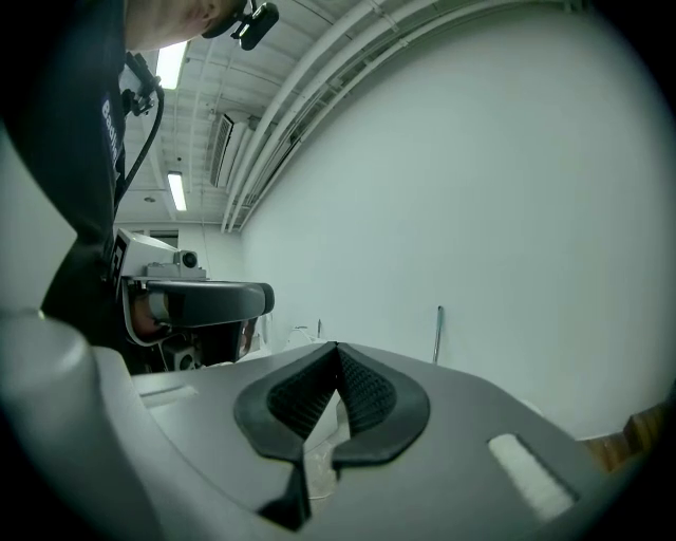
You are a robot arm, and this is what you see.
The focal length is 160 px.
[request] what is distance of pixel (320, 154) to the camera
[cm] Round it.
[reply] 122 centimetres
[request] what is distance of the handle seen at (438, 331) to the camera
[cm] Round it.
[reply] 65 centimetres
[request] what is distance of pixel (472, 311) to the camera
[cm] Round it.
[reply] 55 centimetres
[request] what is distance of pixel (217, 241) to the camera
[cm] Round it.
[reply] 301 centimetres
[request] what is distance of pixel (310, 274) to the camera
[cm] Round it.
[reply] 136 centimetres
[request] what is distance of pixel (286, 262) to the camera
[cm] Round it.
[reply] 166 centimetres
